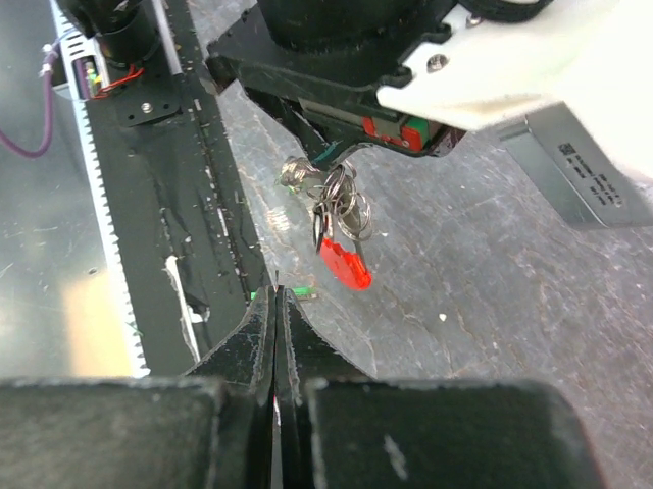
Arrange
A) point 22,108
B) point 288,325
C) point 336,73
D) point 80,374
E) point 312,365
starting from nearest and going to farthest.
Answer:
point 312,365 → point 288,325 → point 336,73 → point 80,374 → point 22,108

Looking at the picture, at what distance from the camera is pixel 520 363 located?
0.437m

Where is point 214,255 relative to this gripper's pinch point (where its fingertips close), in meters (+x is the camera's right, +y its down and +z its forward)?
(-0.098, -0.007, 0.294)

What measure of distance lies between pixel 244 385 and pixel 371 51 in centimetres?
10.2

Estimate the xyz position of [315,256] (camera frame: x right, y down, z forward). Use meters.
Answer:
(-0.012, 0.012, 0.448)

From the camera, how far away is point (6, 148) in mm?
455

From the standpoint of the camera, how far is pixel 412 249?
45.5cm

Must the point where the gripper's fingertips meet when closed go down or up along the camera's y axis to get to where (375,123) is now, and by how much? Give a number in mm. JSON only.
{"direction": "up", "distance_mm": 53}

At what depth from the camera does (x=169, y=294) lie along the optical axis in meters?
0.429

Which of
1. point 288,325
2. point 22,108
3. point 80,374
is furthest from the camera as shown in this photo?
point 22,108

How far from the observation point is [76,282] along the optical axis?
0.428 meters

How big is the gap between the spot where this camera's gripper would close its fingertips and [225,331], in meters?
0.298

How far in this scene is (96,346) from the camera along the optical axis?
41.6 cm

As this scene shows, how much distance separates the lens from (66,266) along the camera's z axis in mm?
430

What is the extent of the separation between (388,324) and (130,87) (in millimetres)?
379

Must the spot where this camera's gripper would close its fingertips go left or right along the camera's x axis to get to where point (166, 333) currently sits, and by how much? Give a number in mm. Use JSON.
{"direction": "left", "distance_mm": 141}

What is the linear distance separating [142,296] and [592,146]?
414 millimetres

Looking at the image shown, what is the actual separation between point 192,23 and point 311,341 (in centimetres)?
51.5

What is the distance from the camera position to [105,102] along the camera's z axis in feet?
1.544

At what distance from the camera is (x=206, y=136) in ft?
1.550

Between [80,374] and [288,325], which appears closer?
[288,325]

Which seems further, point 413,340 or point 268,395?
point 413,340

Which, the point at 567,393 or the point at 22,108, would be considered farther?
the point at 22,108

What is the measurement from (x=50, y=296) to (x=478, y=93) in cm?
45.9

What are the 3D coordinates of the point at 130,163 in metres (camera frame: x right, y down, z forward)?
(-0.212, -0.088, 0.456)

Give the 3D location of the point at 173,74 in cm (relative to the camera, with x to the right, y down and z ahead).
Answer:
(-17.3, -19.3, 48.2)

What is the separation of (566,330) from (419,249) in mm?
158
